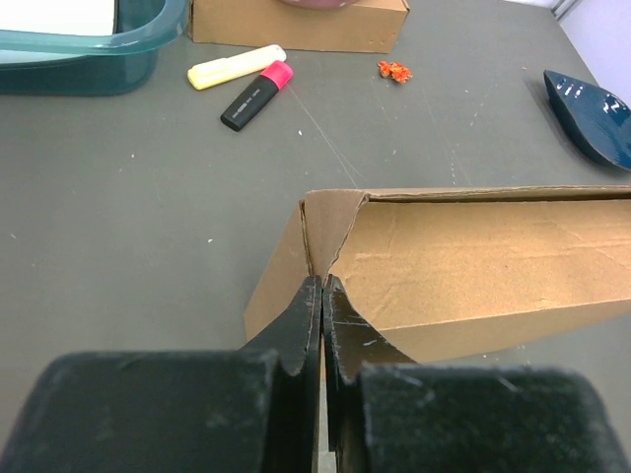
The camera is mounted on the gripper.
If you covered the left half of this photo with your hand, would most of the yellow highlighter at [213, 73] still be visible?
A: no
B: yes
A: no
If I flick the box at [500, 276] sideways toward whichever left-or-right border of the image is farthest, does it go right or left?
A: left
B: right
A: left
